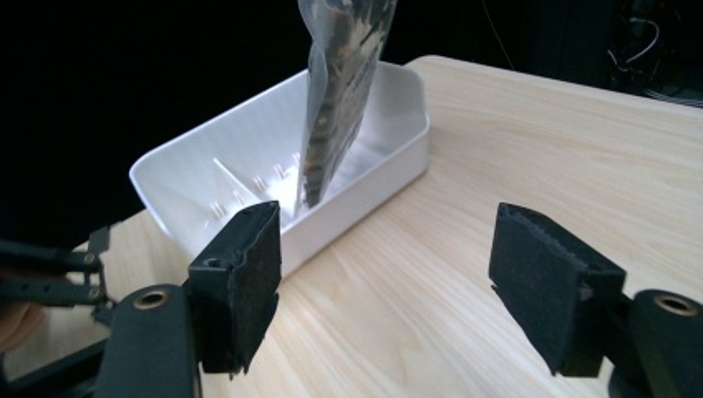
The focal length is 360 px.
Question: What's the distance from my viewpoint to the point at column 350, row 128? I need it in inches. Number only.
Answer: 11.8

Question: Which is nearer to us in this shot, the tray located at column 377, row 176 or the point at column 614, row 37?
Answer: tray located at column 377, row 176

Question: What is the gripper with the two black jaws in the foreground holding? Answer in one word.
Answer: Nothing

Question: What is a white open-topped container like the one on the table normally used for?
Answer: Storing or organizing small items

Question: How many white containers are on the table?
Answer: Just one

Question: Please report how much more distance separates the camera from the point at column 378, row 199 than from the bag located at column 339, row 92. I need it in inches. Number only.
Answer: 3.8

